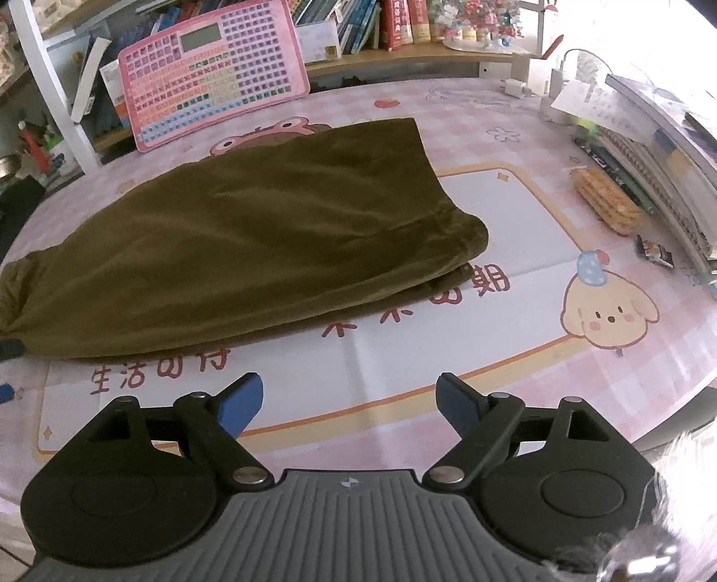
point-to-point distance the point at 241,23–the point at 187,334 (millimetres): 520
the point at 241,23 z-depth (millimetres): 395
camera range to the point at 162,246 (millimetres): 247
